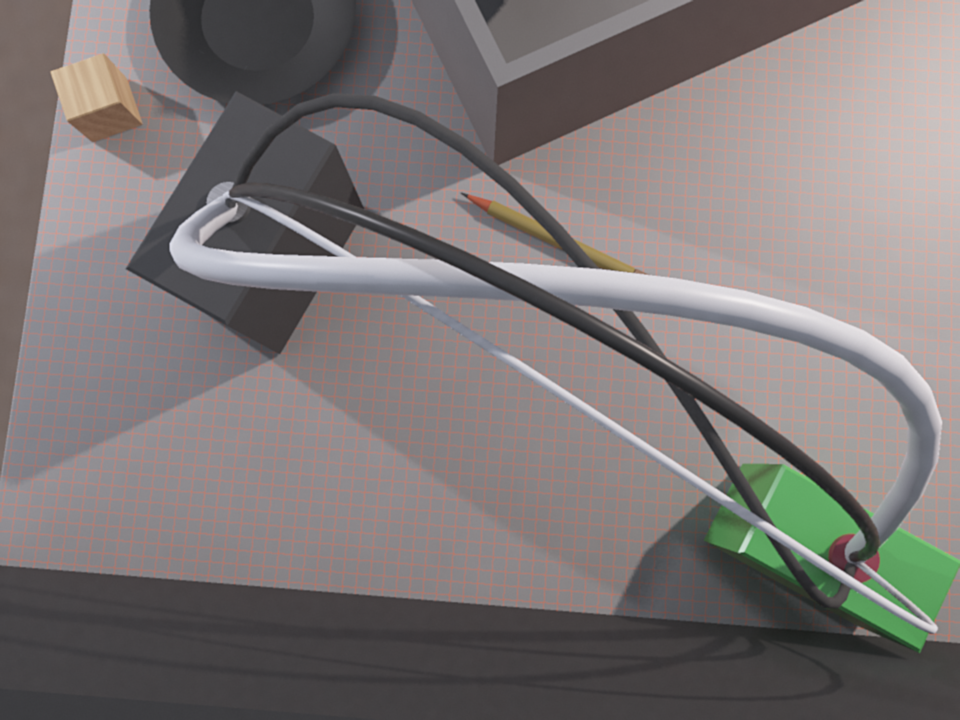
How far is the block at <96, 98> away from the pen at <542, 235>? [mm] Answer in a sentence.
The distance of the block at <96, 98> from the pen at <542, 235> is about 301mm.
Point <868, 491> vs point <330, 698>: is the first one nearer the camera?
Nope
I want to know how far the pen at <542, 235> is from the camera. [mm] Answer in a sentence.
The distance from the camera to the pen at <542, 235> is 537mm.
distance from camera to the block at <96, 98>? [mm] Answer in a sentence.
The block at <96, 98> sits 519mm from the camera.
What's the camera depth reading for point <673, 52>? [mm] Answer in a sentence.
In this image, the depth of point <673, 52> is roughly 500mm.
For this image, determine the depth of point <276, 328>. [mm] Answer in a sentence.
In this image, the depth of point <276, 328> is roughly 499mm.
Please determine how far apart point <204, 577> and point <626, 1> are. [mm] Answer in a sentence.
From point <204, 577> to point <626, 1> it is 481mm.
